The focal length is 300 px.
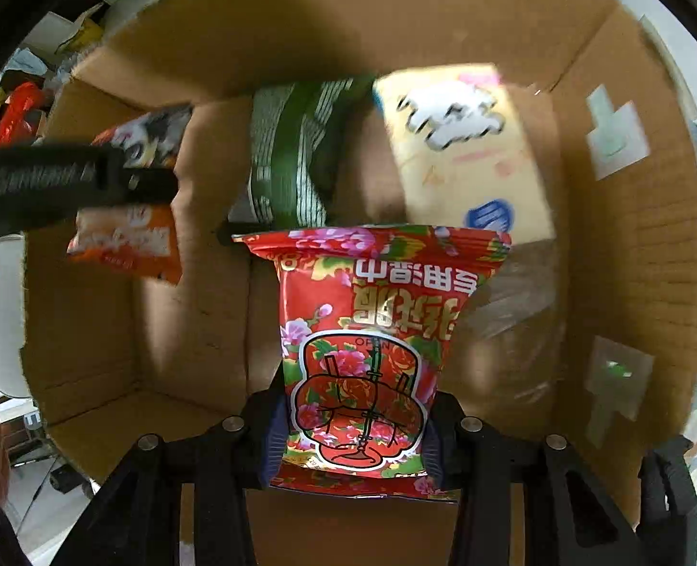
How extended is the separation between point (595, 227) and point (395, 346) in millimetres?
141

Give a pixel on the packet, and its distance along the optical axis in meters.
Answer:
(296, 157), 0.125 meters

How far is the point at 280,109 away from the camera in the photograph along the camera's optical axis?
12.4 cm

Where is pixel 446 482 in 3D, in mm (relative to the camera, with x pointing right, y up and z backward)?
(25, -52, -61)

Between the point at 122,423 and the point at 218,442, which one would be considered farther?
the point at 122,423

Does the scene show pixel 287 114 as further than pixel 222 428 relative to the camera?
Yes

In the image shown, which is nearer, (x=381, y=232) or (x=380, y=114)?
(x=381, y=232)

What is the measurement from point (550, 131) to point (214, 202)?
218 mm

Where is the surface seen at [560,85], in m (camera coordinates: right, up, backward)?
(0.142, 0.135, -0.126)

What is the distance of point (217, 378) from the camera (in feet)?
0.585

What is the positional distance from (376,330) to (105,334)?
0.665 ft

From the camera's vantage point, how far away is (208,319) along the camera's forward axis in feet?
0.584

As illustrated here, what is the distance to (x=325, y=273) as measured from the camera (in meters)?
0.083

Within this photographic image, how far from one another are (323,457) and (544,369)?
13.3 centimetres

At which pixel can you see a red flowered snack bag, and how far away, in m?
(372,329), 0.083 m

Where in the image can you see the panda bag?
(128, 239)

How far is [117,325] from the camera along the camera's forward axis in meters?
0.172

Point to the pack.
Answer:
(463, 157)

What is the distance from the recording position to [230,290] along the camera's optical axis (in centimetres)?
17.4

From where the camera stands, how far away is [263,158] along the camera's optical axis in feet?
0.414

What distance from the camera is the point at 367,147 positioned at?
15.3 cm
